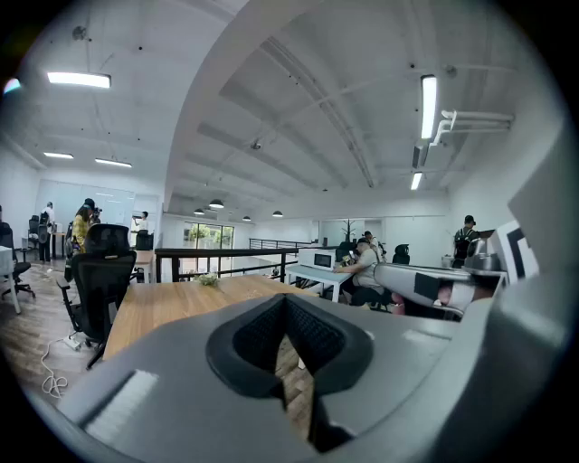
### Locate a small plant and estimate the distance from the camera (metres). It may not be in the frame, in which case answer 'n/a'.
x=208, y=280, 0.99 metres

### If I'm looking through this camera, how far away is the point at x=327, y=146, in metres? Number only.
3.35

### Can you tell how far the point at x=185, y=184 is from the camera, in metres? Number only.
5.16

